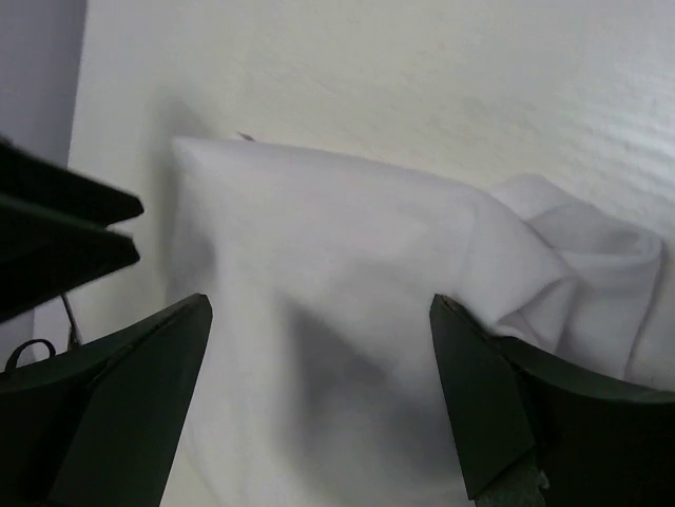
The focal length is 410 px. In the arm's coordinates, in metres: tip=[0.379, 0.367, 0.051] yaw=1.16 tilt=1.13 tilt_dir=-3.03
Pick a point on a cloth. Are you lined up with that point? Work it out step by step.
Cloth: pixel (320, 254)
Where the gripper would land, going straight down: (373, 301)
Error right in the picture ≈ -0.033 m
Error up in the picture ≈ 0.020 m
Picture right, in the arm's axes = (cos(yaw), sin(yaw)) = (cos(1.16), sin(1.16)) = (0.399, 0.917)
Picture up, in the arm's axes = (-sin(yaw), cos(yaw)) = (-0.917, 0.399)
Move = error right × picture right + error up × picture up = -0.033 × (0.399, 0.917) + 0.020 × (-0.917, 0.399) = (-0.032, -0.022) m
Target = tip + move = (0.379, 0.367) + (-0.032, -0.022) = (0.347, 0.345) m
Distance to move = √((-0.032)² + (-0.022)²) = 0.039 m
Lined up (within 0.02 m)? 0.039 ≥ 0.02, so no
